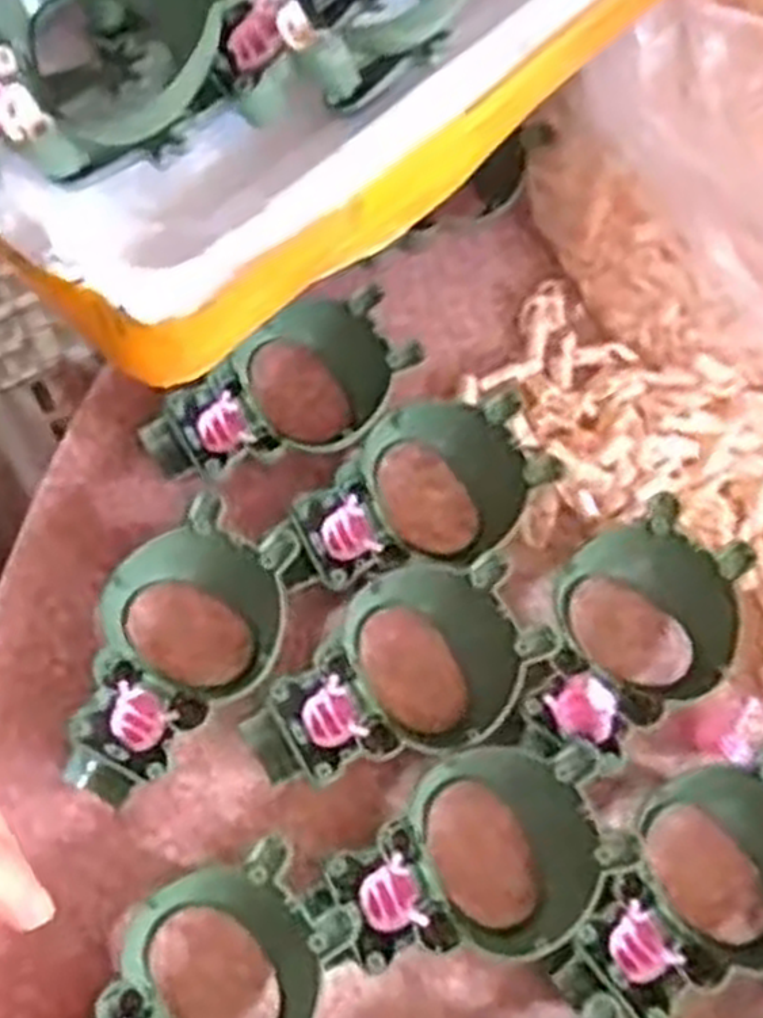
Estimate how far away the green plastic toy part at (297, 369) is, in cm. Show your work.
Edges: (150, 457), (380, 292)
Real size ≈ 10.6 cm
Size in pixels = sqrt((380 - 150)^2 + (457 - 292)^2) = 283 px
Focal length ≈ 1040 px
Distance from the camera = focal length * real size / size in pixels = 1040 * 10.6 / 283 = 39.0 cm
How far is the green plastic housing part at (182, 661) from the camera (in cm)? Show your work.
Edges: (65, 774), (279, 580)
Real size ≈ 9.8 cm
Size in pixels = sqrt((279 - 65)^2 + (774 - 580)^2) = 289 px
Distance from the camera = focal length * real size / size in pixels = 1040 * 9.8 / 289 = 35.3 cm
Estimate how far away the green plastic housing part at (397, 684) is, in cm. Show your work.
Edges: (253, 752), (500, 568)
Real size ≈ 10.3 cm
Size in pixels = sqrt((500 - 253)^2 + (752 - 568)^2) = 308 px
Distance from the camera = focal length * real size / size in pixels = 1040 * 10.3 / 308 = 34.8 cm
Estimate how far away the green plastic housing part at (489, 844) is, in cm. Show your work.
Edges: (315, 883), (635, 861)
Real size ≈ 10.1 cm
Size in pixels = sqrt((635 - 315)^2 + (883 - 861)^2) = 321 px
Distance from the camera = focal length * real size / size in pixels = 1040 * 10.1 / 321 = 32.7 cm
